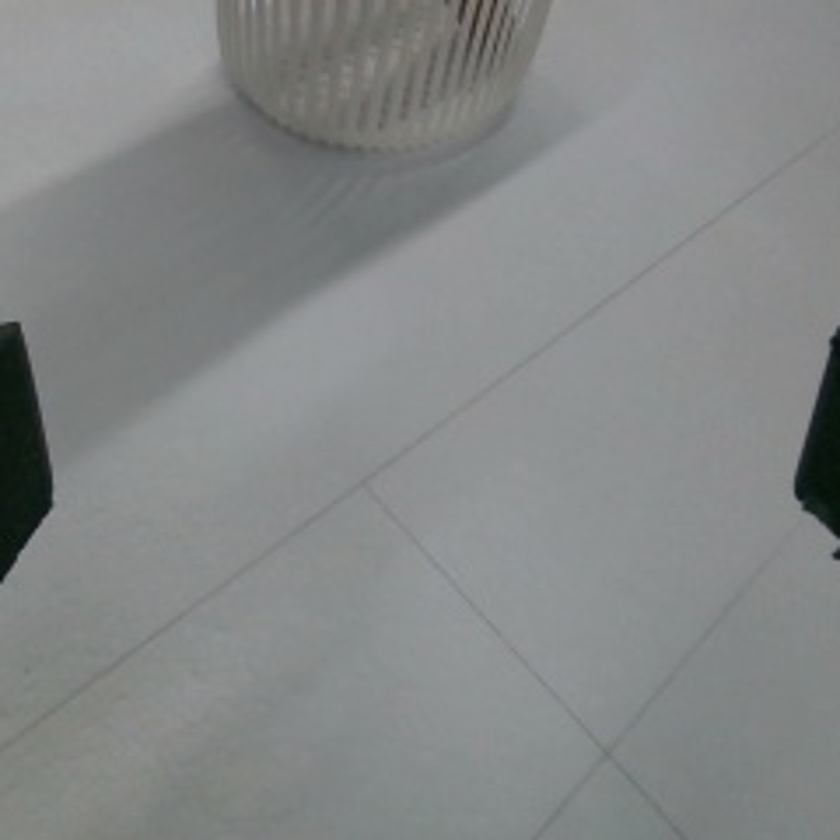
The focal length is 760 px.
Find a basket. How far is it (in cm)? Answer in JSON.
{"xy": [386, 68], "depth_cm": 24.6}
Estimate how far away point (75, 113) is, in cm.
26.7
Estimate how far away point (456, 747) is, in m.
0.183
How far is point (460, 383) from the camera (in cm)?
23.7
